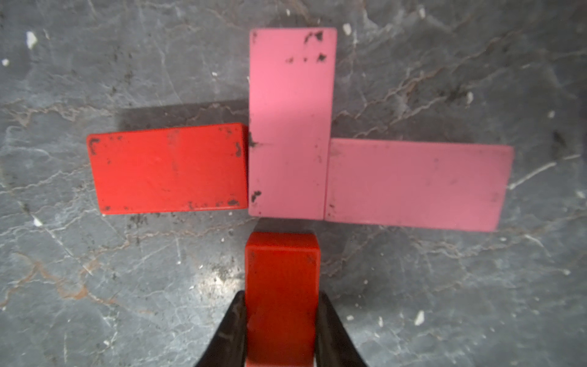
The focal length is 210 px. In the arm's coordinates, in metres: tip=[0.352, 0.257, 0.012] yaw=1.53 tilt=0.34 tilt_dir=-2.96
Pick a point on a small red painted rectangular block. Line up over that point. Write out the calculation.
Small red painted rectangular block: at (280, 279)
Where the gripper would land: (284, 301)
Offset right in the picture ≈ -0.001 m
Offset up in the picture ≈ 0.018 m
Picture right, in the arm's axes = (cos(yaw), sin(yaw)) = (cos(1.53), sin(1.53)) = (0.041, 0.999)
Picture up, in the arm's axes = (-sin(yaw), cos(yaw)) = (-0.999, 0.041)
Move = offset right · picture right + offset up · picture up = -0.001 · (0.041, 0.999) + 0.018 · (-0.999, 0.041) = (-0.018, 0.000) m
Target = tip + move = (0.352, 0.257) + (-0.018, 0.000) = (0.334, 0.257) m
Length of the move = √((-0.018)² + 0.000²) = 0.018 m
Lined up before the move (within 0.02 m)? 0.018 < 0.02, so yes
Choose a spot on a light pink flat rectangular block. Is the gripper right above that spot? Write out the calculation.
Light pink flat rectangular block: at (290, 127)
Where the gripper would land: (284, 301)
Offset right in the picture ≈ 0.003 m
Offset up in the picture ≈ 0.072 m
Picture right, in the arm's axes = (cos(yaw), sin(yaw)) = (cos(1.53), sin(1.53)) = (0.041, 0.999)
Picture up, in the arm's axes = (-sin(yaw), cos(yaw)) = (-0.999, 0.041)
Move = offset right · picture right + offset up · picture up = 0.003 · (0.041, 0.999) + 0.072 · (-0.999, 0.041) = (-0.072, 0.006) m
Target = tip + move = (0.352, 0.257) + (-0.072, 0.006) = (0.280, 0.263) m
Length of the move = √((-0.072)² + 0.006²) = 0.072 m
Lined up (within 0.02 m)? 0.072 ≥ 0.02, so no
